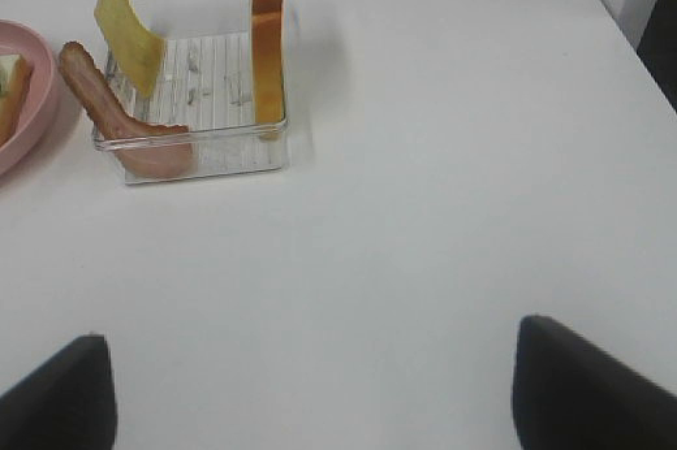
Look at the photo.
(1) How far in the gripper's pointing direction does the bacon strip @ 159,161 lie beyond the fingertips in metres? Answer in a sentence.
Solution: That'd be 0.341 meters.
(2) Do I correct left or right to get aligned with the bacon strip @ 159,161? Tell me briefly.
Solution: Left.
